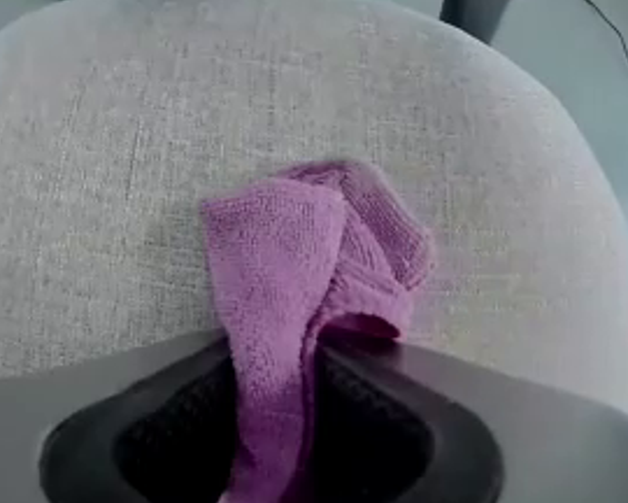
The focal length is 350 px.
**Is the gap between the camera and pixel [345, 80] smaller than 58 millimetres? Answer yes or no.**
no

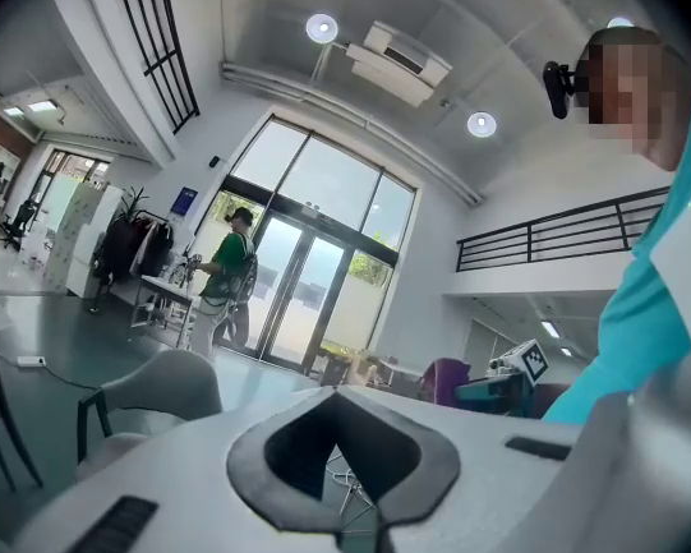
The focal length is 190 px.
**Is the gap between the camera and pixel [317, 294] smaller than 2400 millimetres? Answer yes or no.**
no

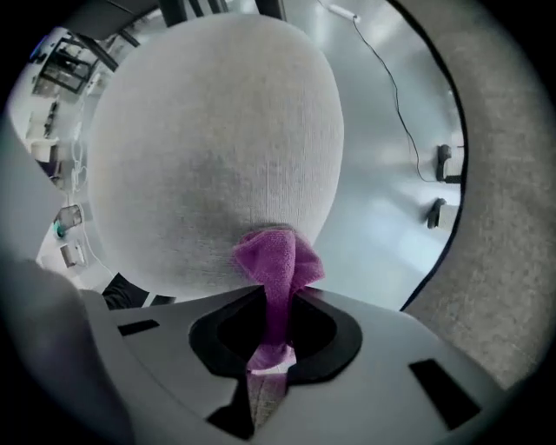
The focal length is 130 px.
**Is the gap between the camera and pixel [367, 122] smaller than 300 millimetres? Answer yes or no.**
no

